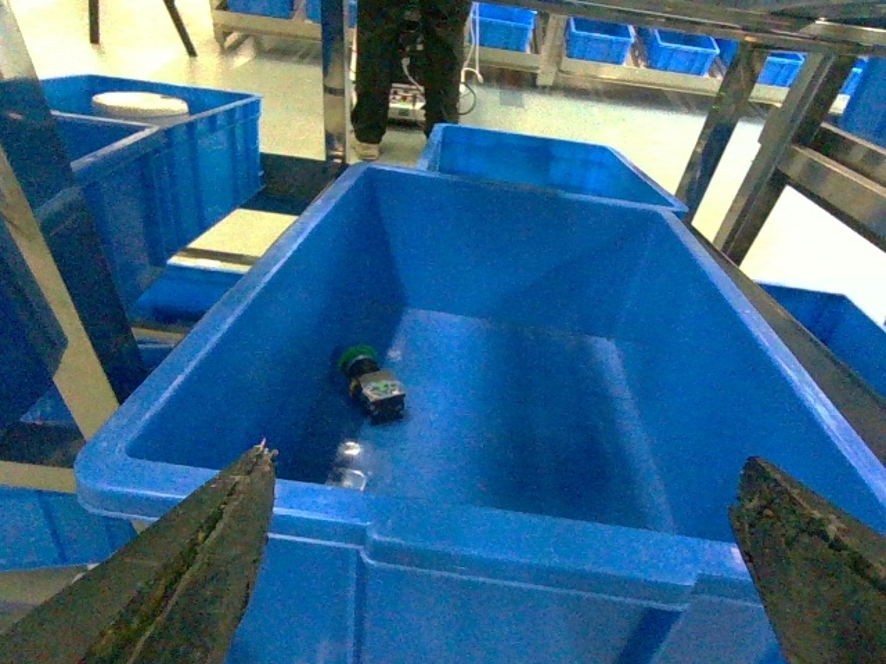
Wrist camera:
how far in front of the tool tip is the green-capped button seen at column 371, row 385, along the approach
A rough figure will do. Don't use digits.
Three hundred thirty-three millimetres

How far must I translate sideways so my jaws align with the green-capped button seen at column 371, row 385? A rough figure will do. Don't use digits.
Left by eighty-nine millimetres

